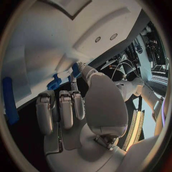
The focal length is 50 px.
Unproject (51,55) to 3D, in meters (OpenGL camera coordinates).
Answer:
(-0.053, 0.038, -0.060)

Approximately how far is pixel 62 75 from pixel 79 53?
0.11m

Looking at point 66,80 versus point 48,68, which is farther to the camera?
point 66,80

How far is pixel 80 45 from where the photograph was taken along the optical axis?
71 mm

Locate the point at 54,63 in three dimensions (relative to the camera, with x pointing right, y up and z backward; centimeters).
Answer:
(-6.0, 3.6, -8.2)

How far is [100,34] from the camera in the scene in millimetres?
64

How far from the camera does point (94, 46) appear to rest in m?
0.10

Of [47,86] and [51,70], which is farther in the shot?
[47,86]

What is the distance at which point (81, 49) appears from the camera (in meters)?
0.09

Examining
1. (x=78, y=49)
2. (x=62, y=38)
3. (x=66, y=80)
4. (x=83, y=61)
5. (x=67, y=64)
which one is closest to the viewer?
(x=62, y=38)

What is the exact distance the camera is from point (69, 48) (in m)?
0.07

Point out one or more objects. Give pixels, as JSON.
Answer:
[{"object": "blue bar", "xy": [10, 101]}]

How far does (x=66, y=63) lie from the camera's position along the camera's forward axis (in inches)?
4.09

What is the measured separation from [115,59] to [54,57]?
1613 mm

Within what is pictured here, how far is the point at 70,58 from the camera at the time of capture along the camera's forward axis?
0.10 metres

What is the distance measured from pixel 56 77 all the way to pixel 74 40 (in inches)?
3.88

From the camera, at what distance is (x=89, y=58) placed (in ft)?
0.51

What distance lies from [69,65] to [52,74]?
54 millimetres
